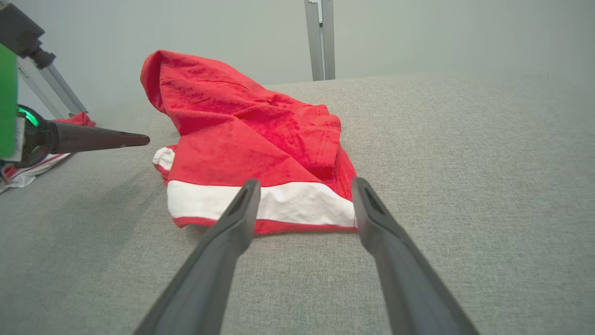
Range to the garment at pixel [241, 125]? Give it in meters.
The depth is 0.239 meters.
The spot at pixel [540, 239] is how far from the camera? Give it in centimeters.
Close to 17.4 centimeters.
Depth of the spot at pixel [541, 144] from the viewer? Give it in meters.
About 0.245 meters.
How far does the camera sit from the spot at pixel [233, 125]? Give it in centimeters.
Looks like 23.9 centimeters.
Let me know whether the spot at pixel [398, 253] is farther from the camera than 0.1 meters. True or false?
false
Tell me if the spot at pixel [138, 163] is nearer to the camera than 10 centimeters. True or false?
false
